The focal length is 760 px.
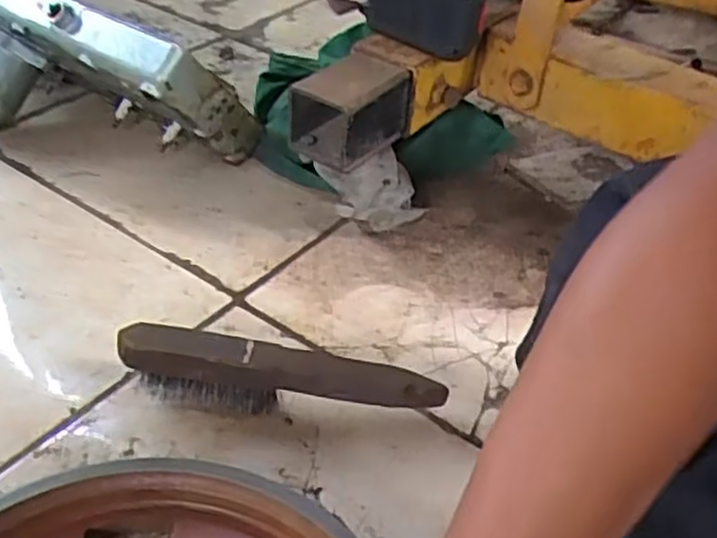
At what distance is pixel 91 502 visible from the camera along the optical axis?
459mm

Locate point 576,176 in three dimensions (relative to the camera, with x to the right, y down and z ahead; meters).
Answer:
(0.239, -0.101, 0.846)

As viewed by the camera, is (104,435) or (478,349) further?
(478,349)

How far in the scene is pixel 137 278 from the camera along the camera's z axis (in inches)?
26.62

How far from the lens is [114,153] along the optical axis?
0.811m

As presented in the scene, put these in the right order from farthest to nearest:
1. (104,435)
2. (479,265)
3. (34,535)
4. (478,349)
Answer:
(479,265) → (478,349) → (104,435) → (34,535)

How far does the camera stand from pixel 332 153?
2.137 feet

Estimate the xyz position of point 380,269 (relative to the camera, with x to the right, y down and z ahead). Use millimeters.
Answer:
(21, 0, 718)

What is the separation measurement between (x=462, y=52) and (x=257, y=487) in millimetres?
400

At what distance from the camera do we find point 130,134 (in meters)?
0.832

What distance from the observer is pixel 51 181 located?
0.775 metres

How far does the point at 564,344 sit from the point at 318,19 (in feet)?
2.925

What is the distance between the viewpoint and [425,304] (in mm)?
684

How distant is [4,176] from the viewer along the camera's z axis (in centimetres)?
76.9

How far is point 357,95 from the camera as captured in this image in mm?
642

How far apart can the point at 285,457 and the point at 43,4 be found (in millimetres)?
491

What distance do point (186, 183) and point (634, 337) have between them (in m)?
0.579

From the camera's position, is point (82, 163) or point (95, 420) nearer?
point (95, 420)

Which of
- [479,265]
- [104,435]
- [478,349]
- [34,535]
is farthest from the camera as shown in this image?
[479,265]

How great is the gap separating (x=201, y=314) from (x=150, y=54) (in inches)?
9.20

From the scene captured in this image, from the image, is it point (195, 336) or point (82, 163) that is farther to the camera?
point (82, 163)

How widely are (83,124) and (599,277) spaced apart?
2.253 feet

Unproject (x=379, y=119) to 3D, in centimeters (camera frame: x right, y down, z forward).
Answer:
(1.8, -12.9, 66.0)
